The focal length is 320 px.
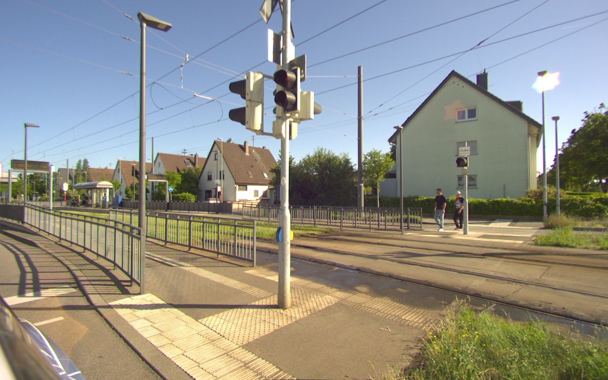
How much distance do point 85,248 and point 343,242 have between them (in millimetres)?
7312

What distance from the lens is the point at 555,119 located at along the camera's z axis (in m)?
16.0

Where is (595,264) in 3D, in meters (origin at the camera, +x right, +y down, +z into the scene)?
(6.20, 1.53, 6.62)

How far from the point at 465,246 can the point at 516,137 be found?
2005cm

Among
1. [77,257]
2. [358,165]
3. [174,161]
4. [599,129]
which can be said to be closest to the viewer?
[77,257]

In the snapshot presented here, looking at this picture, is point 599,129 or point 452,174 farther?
point 599,129

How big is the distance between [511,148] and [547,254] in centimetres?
2025

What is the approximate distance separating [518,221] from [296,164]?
1981 centimetres

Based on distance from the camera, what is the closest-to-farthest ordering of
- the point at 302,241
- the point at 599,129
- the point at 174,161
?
the point at 302,241 < the point at 599,129 < the point at 174,161

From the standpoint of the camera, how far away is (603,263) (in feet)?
21.5

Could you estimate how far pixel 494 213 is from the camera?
20501mm

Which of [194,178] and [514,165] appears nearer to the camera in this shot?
[514,165]

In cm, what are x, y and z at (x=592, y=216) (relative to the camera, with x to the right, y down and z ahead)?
(1692, 153, 1827)

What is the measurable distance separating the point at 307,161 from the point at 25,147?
68.8 feet

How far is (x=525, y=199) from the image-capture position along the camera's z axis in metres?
19.9

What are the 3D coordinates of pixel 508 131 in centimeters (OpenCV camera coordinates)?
(1638, -437, 2470)

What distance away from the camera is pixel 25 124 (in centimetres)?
1505

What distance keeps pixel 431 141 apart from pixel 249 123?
27.2 meters

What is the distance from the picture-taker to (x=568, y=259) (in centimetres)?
717

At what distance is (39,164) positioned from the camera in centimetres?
1805

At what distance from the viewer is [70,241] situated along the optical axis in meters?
9.48

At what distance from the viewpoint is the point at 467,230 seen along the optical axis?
46.3 feet

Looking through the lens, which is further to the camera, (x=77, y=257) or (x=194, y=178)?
(x=194, y=178)
